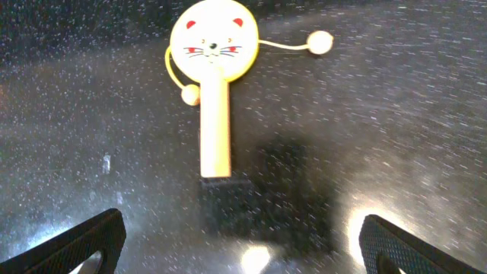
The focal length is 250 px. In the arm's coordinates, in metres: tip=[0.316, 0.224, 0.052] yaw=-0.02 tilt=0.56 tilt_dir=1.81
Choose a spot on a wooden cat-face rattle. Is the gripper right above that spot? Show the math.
Wooden cat-face rattle: at (214, 44)
Going straight down, the gripper lands at: (254, 198)
Offset right in the image ≈ -0.022 m
Offset up in the image ≈ 0.081 m
Image right, in the arm's axes = (cos(yaw), sin(yaw)) = (cos(-0.02), sin(-0.02)) = (1.000, -0.020)
Image up, in the arm's axes = (-sin(yaw), cos(yaw)) = (0.020, 1.000)
Move = offset right × image right + offset up × image up = -0.022 × (1.000, -0.020) + 0.081 × (0.020, 1.000) = (-0.020, 0.081) m
Target = tip + move = (0.316, 0.224) + (-0.020, 0.081) = (0.296, 0.305) m
Length of the move = √((-0.020)² + 0.081²) = 0.083 m
Lined up (within 0.02 m)? 0.083 ≥ 0.02, so no
